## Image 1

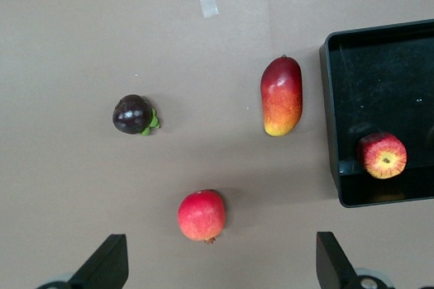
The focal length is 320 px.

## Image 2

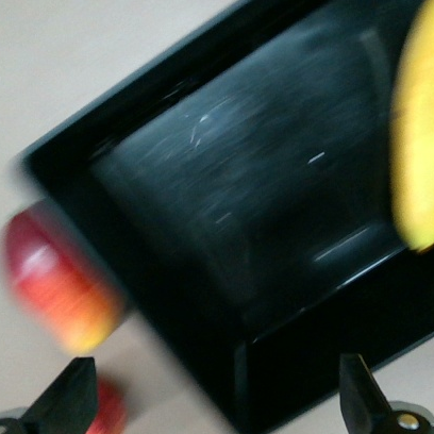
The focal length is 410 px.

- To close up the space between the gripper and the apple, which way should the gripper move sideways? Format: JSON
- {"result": "left"}
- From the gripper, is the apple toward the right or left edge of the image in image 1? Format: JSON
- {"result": "right"}
